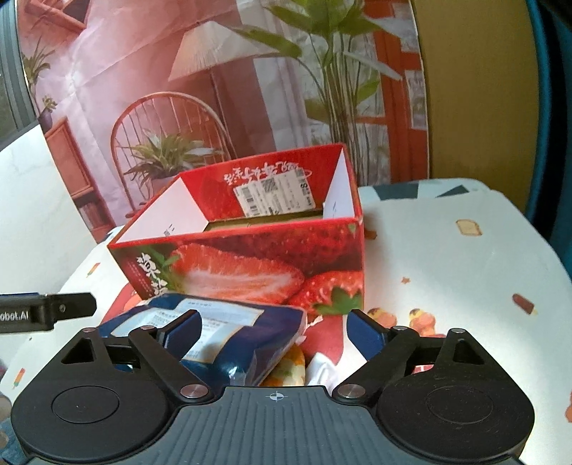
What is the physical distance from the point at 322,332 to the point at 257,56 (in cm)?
58.0

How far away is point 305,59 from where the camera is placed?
48.8 cm

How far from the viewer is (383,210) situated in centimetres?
44.2

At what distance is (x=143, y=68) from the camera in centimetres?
52.6

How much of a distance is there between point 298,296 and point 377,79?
51.9 centimetres

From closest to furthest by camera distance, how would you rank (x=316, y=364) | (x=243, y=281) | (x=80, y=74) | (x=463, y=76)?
1. (x=316, y=364)
2. (x=243, y=281)
3. (x=463, y=76)
4. (x=80, y=74)

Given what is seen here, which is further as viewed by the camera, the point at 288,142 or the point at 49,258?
the point at 49,258

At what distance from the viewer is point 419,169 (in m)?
0.586

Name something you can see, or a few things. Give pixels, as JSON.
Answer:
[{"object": "blue packet", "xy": [229, 332]}]

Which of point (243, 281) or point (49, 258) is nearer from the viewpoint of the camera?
point (243, 281)

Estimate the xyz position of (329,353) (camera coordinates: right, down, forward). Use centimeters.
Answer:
(5.8, 10.8, 26.0)

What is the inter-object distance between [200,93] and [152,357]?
0.666 meters

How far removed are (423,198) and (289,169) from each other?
0.261 m

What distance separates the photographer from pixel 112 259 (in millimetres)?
549

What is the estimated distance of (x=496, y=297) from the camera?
238mm

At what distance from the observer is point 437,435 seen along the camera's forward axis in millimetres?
36

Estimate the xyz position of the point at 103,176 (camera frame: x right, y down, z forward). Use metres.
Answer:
(-0.580, -0.250, 0.761)

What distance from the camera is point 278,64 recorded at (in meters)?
0.504
